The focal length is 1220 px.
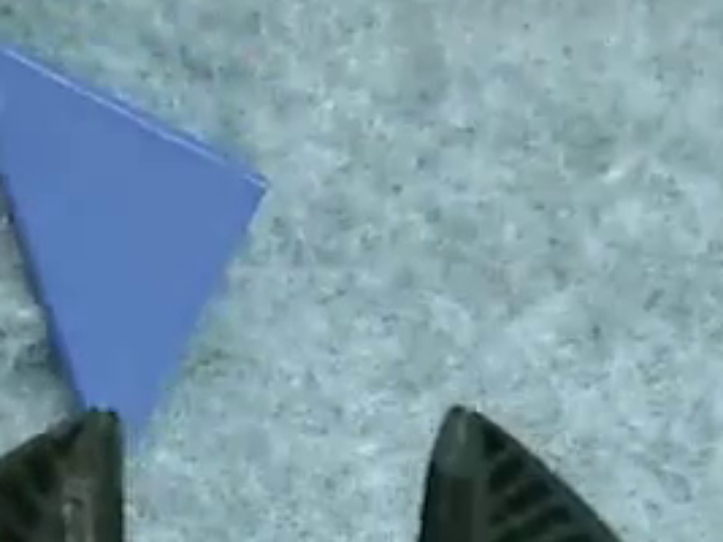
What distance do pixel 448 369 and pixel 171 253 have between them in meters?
0.046

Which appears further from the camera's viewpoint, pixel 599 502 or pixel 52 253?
pixel 599 502

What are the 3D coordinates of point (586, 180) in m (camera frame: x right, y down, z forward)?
(0.033, -0.013, 0.184)

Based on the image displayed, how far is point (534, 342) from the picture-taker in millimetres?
187

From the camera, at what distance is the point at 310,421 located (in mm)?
180

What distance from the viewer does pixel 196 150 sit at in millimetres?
164

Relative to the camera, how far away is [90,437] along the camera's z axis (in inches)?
4.54

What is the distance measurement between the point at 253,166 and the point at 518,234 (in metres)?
0.041

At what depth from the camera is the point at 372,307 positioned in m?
0.180

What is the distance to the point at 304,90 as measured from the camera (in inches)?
6.77

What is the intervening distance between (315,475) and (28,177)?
0.061m

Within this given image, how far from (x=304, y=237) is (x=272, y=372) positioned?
0.020 meters

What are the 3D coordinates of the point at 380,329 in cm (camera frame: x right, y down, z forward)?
(0.3, 0.8, 18.1)

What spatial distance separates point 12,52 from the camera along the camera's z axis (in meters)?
0.156

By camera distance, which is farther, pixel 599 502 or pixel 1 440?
pixel 599 502

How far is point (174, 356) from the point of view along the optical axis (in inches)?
6.66

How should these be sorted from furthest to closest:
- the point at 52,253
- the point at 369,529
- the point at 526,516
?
the point at 369,529 > the point at 52,253 > the point at 526,516
